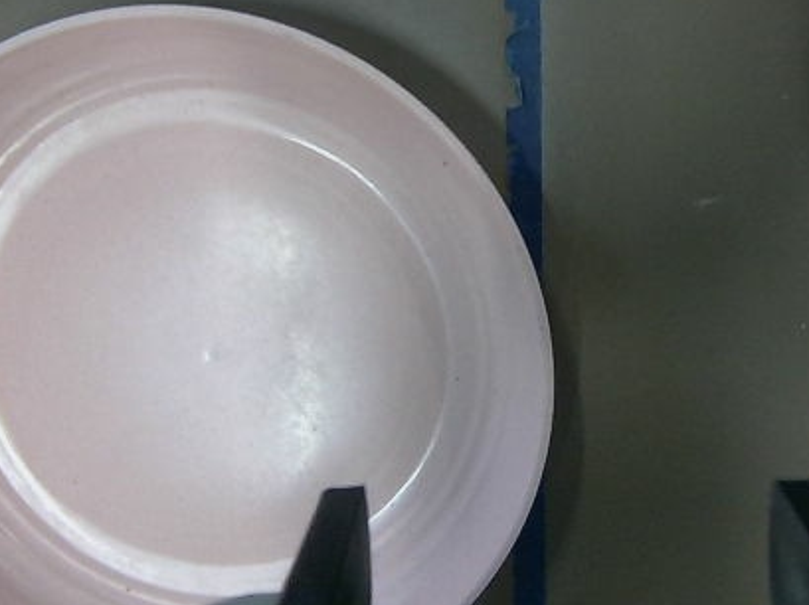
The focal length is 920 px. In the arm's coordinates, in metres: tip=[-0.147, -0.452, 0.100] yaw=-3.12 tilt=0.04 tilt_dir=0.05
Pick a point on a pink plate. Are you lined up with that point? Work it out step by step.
Pink plate: pixel (188, 281)
Where the gripper would land: (557, 365)
Gap right in the image ≈ -0.109 m
Gap up in the image ≈ 0.021 m
Image right, in the arm's axes = (cos(yaw), sin(yaw)) = (cos(-3.12), sin(-3.12)) = (-1.000, -0.022)
Image up, in the arm's axes = (-sin(yaw), cos(yaw)) = (0.022, -1.000)
Move = gap right × image right + gap up × image up = -0.109 × (-1.000, -0.022) + 0.021 × (0.022, -1.000) = (0.109, -0.019) m
Goal = tip + move = (-0.147, -0.452) + (0.109, -0.019) = (-0.038, -0.471) m
Length of the move = √(0.109² + (-0.019)²) = 0.111 m
Lined up (within 0.02 m)? 0.111 ≥ 0.02, so no
